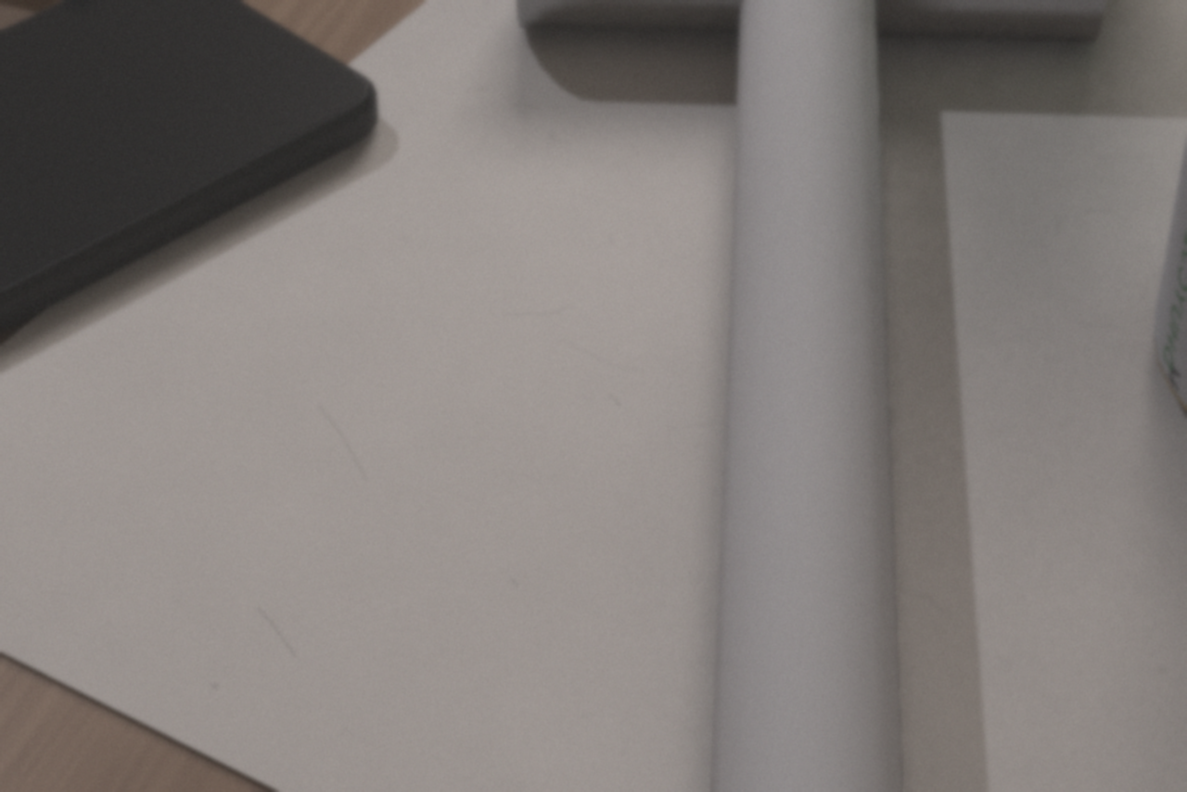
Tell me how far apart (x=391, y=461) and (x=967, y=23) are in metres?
0.151

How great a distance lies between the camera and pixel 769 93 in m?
0.419

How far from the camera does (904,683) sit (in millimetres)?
348

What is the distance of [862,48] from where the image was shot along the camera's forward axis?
1.421ft

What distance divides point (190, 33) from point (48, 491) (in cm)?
11.8

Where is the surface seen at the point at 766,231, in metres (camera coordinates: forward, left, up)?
(0.390, -0.027, 0.026)

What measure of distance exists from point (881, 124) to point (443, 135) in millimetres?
81

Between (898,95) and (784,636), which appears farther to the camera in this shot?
(898,95)

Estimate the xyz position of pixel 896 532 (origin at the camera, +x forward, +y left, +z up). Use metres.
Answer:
(0.371, -0.046, -0.021)

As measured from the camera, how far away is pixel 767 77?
0.423 m

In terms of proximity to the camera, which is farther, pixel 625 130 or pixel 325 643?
pixel 625 130

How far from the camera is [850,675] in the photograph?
0.317 metres

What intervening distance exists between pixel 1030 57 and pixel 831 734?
0.659 feet

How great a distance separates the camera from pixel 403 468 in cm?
38.3

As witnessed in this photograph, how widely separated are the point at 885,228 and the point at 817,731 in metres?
0.142

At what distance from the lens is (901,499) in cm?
37.7

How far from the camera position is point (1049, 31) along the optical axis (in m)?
0.462

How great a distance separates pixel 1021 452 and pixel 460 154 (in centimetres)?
12.2

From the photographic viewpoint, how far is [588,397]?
0.396 meters

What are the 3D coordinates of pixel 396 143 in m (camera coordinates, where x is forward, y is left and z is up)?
(0.450, 0.036, 0.046)

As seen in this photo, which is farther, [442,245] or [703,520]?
[442,245]

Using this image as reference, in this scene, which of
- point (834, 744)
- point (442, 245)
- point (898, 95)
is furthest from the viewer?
point (898, 95)

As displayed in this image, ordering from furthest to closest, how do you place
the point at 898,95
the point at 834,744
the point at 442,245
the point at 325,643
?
the point at 898,95
the point at 442,245
the point at 325,643
the point at 834,744
